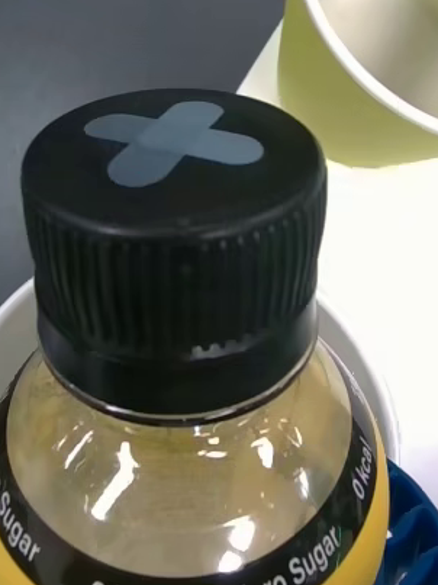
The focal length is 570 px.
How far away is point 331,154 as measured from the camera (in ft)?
1.504

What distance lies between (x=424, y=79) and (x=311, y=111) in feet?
0.475

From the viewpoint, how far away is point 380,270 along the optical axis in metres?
0.489

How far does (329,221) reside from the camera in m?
0.486

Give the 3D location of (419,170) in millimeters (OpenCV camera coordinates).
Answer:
(170, -104, 487)

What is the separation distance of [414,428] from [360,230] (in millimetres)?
174

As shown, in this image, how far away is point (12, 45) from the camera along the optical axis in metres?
0.520

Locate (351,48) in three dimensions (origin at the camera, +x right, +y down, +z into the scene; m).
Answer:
(0.107, -0.197, 0.455)

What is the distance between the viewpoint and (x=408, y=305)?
49.2 cm

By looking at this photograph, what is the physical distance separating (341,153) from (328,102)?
0.372 ft

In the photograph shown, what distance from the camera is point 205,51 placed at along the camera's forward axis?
1.659 ft

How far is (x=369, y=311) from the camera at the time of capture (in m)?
0.491

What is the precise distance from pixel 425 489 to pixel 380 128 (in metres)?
0.336

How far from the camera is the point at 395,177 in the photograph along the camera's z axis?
1.596 ft
